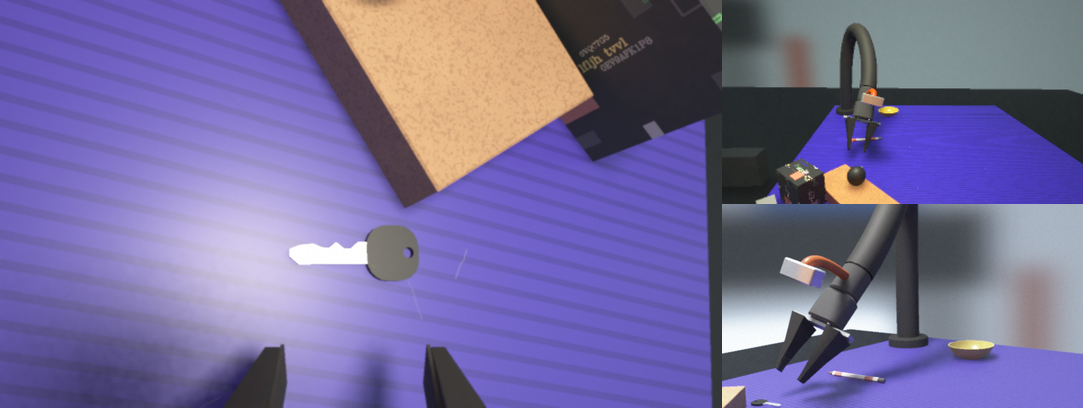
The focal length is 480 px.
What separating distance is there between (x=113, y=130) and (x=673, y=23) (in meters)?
0.184

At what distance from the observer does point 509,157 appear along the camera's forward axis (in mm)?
199

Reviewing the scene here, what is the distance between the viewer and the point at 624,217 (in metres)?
0.211

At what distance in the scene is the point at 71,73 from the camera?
153 millimetres

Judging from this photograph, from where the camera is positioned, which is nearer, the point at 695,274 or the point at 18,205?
the point at 18,205

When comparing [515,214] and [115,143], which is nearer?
[115,143]

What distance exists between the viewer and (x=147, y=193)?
0.153 metres

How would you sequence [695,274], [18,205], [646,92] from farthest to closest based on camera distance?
[695,274] → [646,92] → [18,205]

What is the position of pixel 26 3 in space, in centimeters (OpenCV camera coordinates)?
(-10.8, -6.4, 15.3)

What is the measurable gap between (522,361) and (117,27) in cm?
18.7

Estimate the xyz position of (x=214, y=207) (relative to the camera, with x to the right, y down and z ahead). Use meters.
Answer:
(-0.049, 0.001, 0.158)

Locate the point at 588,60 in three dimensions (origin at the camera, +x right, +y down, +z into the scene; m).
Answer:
(0.088, -0.055, 0.184)

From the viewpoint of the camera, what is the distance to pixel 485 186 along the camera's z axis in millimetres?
192

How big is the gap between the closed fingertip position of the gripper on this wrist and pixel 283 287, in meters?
0.042

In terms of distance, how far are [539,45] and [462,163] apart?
61mm

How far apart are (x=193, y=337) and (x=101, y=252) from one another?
0.038m

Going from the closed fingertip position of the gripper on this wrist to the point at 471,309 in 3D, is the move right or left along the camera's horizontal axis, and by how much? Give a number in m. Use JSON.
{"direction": "right", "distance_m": 0.043}

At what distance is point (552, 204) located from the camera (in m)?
0.200

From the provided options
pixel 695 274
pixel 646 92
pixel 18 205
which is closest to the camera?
pixel 18 205

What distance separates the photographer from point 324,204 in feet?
0.558

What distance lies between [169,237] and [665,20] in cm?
17.4

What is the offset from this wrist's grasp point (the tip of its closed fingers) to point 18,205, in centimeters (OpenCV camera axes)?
(-10.0, -4.3, 1.2)

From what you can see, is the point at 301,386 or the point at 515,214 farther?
the point at 515,214

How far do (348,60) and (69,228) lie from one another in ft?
0.332

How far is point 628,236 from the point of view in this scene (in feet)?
0.688

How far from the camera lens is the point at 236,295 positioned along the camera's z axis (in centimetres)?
15.4
